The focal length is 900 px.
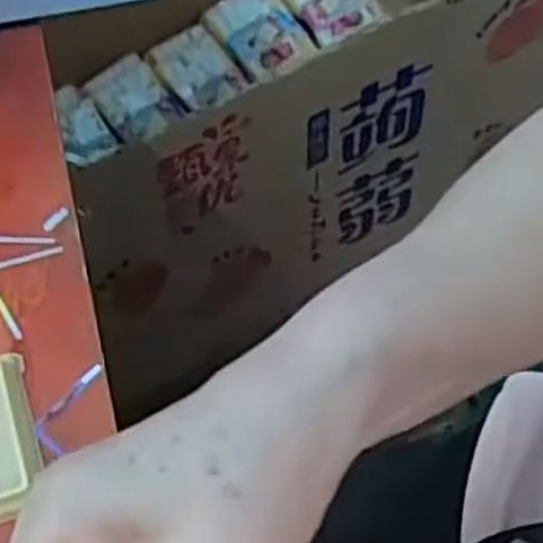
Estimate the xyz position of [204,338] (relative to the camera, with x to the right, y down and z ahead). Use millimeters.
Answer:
(-64, 64, 852)

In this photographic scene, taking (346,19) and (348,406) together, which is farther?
(346,19)

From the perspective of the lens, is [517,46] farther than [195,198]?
Yes

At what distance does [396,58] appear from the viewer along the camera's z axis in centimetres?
72.1

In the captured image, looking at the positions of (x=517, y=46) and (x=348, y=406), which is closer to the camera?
(x=348, y=406)

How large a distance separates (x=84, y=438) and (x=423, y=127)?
1.673ft

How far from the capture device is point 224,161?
686 millimetres

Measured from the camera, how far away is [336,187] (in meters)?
0.792

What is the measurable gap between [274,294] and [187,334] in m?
0.090

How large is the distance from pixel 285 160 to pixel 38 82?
0.830 ft

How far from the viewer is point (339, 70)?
68.8 cm

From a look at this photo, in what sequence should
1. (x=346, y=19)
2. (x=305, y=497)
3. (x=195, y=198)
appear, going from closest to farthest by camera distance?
(x=305, y=497) < (x=195, y=198) < (x=346, y=19)

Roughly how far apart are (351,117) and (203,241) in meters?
0.151

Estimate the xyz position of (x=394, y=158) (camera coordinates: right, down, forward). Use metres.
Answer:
(0.104, -0.095, 0.803)

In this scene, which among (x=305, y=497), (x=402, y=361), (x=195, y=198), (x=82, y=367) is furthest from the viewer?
(x=195, y=198)

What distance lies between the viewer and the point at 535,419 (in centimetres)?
39.3

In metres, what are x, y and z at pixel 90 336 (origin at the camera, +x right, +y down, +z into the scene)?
(-0.084, 0.030, 0.413)

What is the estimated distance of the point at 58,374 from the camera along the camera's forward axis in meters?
0.393

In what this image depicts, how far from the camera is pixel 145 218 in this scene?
672 mm

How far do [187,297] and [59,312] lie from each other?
14.67 inches

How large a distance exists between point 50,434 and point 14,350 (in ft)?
0.162

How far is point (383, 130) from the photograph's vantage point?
770mm

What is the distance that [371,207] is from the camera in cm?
83.3
